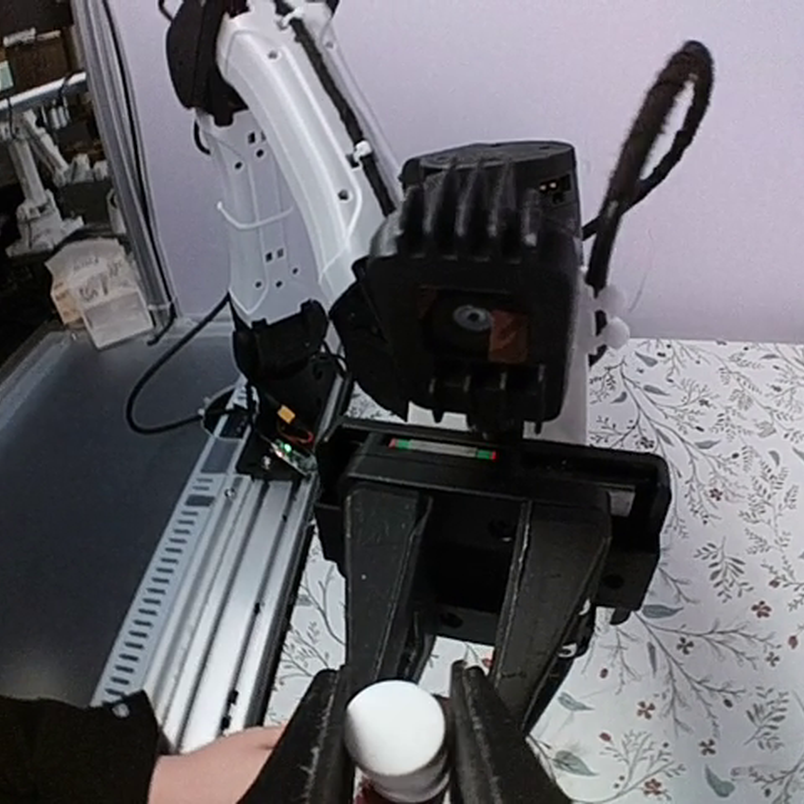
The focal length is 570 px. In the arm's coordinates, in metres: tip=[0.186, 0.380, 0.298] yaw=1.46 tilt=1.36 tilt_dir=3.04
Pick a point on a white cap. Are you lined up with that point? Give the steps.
White cap: at (394, 724)
Going straight down, the gripper lands: below the image
Offset right in the image ≈ 0.000 m
Offset up in the image ≈ -0.012 m (measured in the arm's xy plane; from this camera angle, the point appears above the landing spot)
Image right, in the arm's axes = (cos(yaw), sin(yaw)) = (cos(1.46), sin(1.46)) = (0.111, 0.994)
Image up, in the arm's axes = (-sin(yaw), cos(yaw)) = (-0.994, 0.111)
Move = offset right × image right + offset up × image up = 0.000 × (0.111, 0.994) + (-0.012) × (-0.994, 0.111) = (0.012, -0.001) m
Target = tip + move = (0.186, 0.380) + (0.012, -0.001) = (0.198, 0.379) m
Length of the move = √(0.012² + (-0.001)²) = 0.012 m
Lined up (within 0.02 m)? 0.012 < 0.02, so yes
